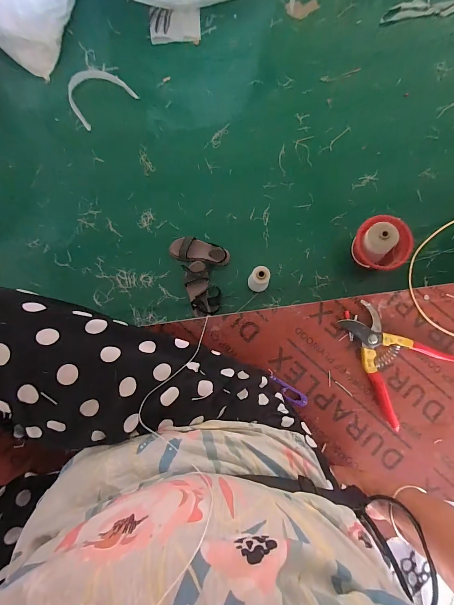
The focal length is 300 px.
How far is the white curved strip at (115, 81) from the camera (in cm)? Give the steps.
Endpoints: (74, 112), (122, 80)
True size ≈ 25.3 cm
Size in the image = √((122 − 74)² + (112 − 80)²) = 58 px
Distance from the camera = focal length × true size / size in the image = 300 × 25.3 / 58 = 130.9 cm
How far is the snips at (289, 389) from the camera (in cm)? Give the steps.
Endpoints: (270, 376), (307, 401)
True size ≈ 7.5 cm
Size in the image = √((307 − 270)² + (401 − 376)²) = 45 px
Distance from the camera = focal length × true size / size in the image = 300 × 7.5 / 45 = 50.0 cm
